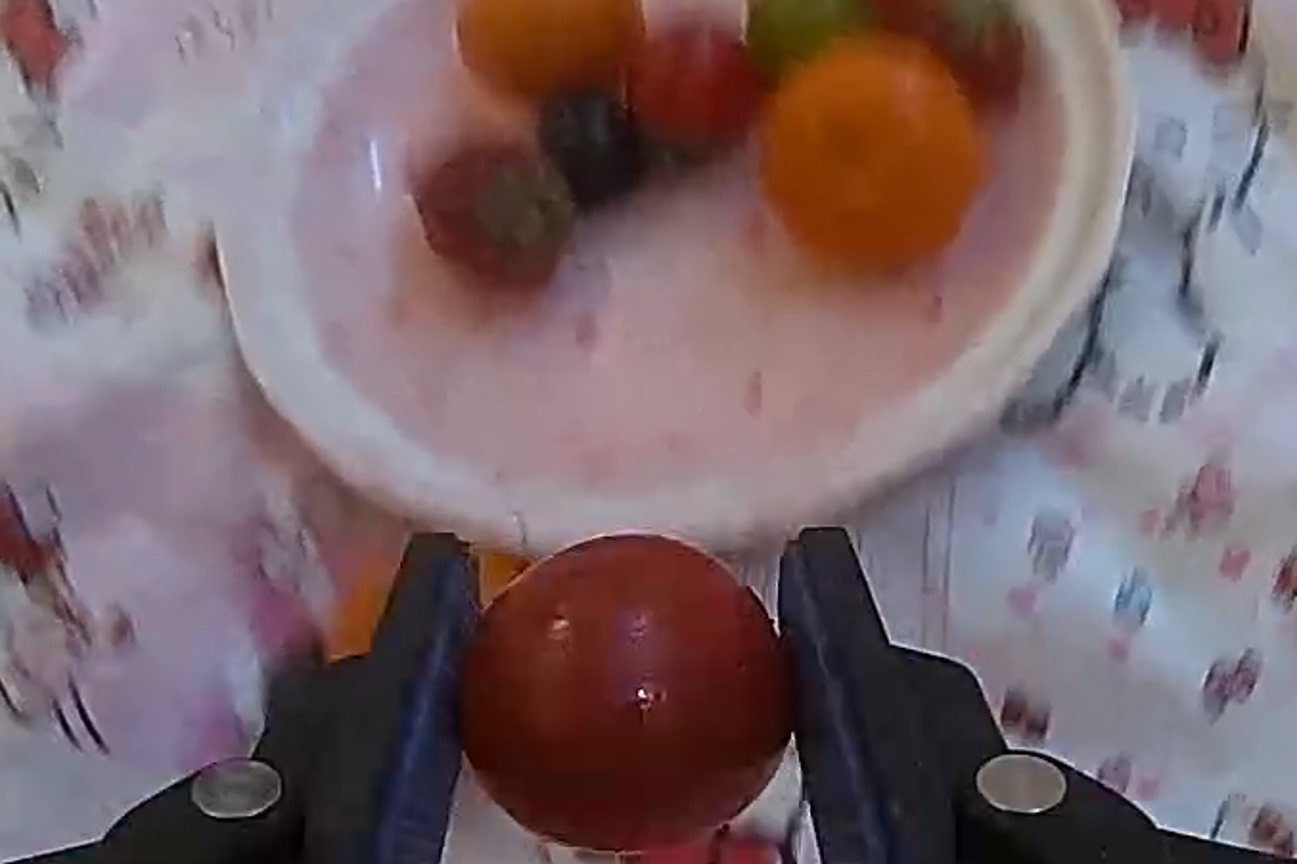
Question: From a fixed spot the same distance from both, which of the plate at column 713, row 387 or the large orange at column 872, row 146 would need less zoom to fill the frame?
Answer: the plate

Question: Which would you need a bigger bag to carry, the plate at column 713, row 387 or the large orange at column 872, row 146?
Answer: the plate

